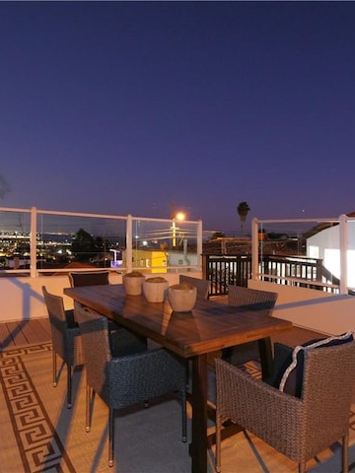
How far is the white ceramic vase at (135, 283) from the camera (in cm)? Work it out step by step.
Opposite edges: (133, 271), (133, 296)
Physical size ≈ 23.0 cm
Size in pixels = 296 - 271 = 25 px
Focal length ≈ 320 px
Distance = focal length × physical size / size in pixels = 320 × 23.0 / 25 = 294.4 cm
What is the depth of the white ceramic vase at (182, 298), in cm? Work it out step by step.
Opposite edges: (167, 297), (197, 297)
Physical size ≈ 21.4 cm
Size in pixels = 197 - 167 = 30 px
Distance = focal length × physical size / size in pixels = 320 × 21.4 / 30 = 228.3 cm
